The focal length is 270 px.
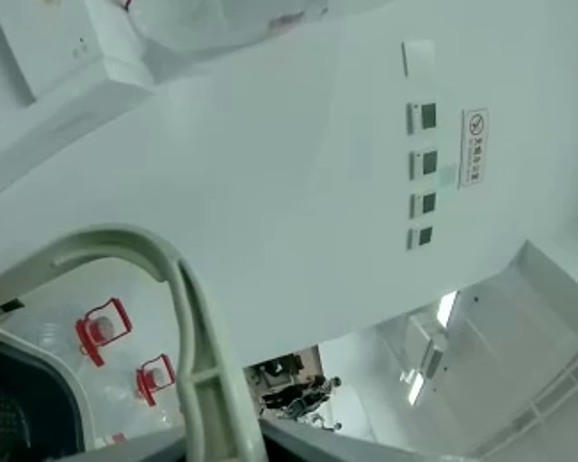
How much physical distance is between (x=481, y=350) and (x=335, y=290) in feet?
12.220

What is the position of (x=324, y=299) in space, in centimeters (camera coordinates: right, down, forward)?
(12.9, 23.6, 92.9)

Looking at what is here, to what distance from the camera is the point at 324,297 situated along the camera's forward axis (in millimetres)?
926

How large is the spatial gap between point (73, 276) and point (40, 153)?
38.9cm

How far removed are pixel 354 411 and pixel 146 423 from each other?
17.834ft

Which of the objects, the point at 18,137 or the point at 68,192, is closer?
the point at 18,137

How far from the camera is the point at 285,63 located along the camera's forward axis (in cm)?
55.9

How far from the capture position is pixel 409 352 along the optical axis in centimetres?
422.0

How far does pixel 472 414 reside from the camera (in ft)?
11.453

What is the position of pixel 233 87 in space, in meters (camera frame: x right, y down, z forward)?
(-0.107, -0.309, 0.551)

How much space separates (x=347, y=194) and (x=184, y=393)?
726 mm

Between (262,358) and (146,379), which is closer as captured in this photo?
(146,379)

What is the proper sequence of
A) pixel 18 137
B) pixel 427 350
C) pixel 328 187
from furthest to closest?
pixel 427 350
pixel 328 187
pixel 18 137

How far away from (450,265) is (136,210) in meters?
1.135

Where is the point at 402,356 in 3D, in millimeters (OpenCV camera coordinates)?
(2135, 2165, 4452)

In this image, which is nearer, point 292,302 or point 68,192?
point 68,192

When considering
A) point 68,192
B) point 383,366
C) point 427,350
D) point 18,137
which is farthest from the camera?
point 383,366

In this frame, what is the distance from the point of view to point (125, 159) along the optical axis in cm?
53.9

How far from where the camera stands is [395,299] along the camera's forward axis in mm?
1045

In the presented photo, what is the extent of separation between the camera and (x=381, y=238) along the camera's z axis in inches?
34.08

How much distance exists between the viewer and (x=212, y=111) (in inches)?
22.01

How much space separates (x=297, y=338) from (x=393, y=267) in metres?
0.447

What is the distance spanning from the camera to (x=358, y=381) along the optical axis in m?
5.022
